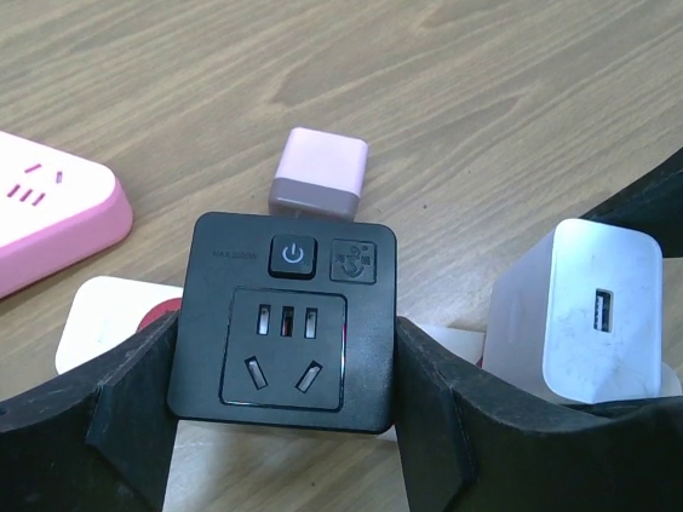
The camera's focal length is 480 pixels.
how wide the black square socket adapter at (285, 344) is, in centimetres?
I'd estimate 5.8 cm.

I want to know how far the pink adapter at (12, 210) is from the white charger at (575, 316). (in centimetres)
Best guess: 21.7 cm.

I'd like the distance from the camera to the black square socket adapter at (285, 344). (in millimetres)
The depth is 123 mm.

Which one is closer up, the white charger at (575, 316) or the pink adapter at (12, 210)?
The white charger sits closer.

